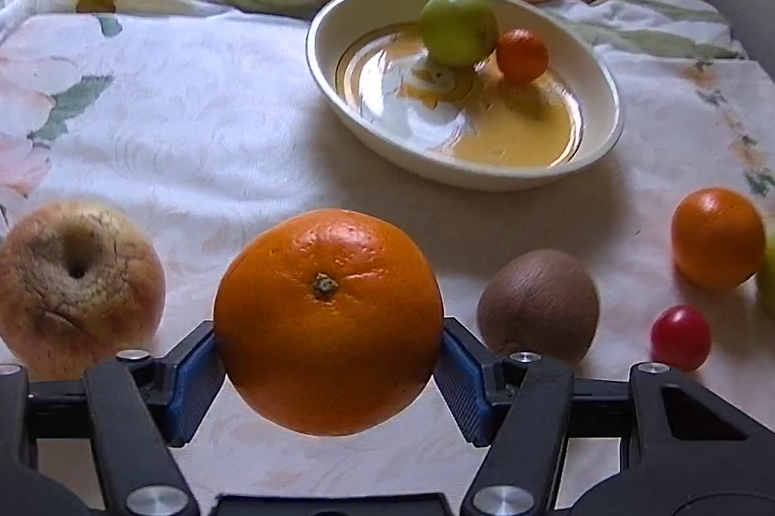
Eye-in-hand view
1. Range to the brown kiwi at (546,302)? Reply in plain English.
The brown kiwi at (546,302) sits 22.2 centimeters from the camera.
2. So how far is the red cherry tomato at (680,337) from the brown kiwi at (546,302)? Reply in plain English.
From the red cherry tomato at (680,337) to the brown kiwi at (546,302) it is 8.1 centimeters.
